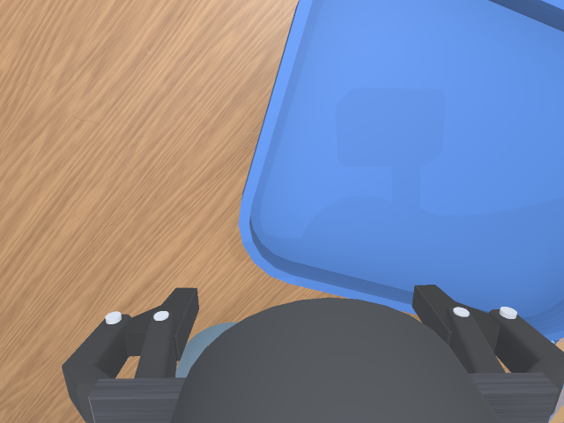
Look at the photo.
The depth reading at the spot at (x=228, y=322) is 236 mm.
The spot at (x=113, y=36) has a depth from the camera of 178 mm.
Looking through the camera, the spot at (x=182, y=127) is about 194 mm away.
